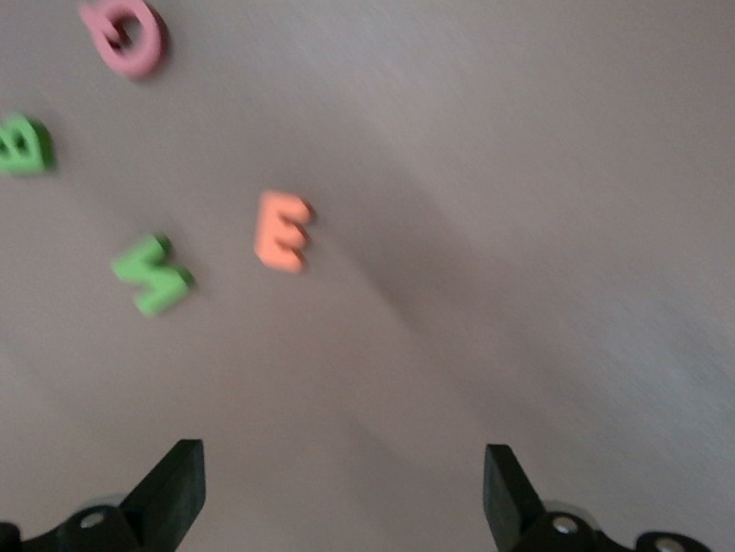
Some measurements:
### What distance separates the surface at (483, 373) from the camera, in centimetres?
22.0 centimetres

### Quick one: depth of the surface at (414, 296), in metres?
0.219 metres

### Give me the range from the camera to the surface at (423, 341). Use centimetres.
22.3 centimetres

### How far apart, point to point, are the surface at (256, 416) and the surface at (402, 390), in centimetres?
8.0 centimetres

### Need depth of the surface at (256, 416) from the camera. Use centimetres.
25.0 centimetres

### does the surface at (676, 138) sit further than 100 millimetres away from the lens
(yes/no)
Yes

